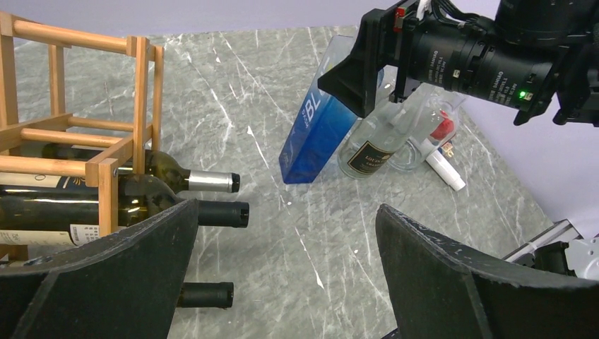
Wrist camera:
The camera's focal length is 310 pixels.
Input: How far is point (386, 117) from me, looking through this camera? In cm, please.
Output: 48.3 centimeters
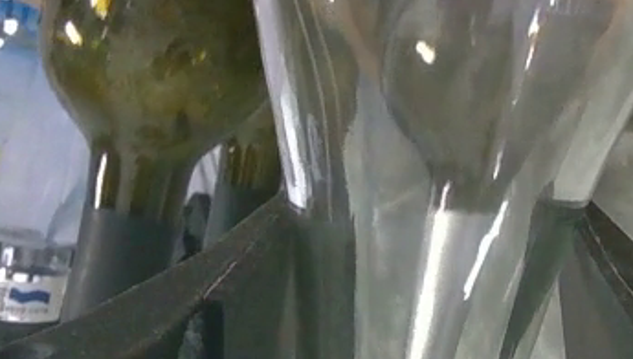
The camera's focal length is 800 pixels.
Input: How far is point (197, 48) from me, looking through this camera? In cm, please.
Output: 23.5 centimeters
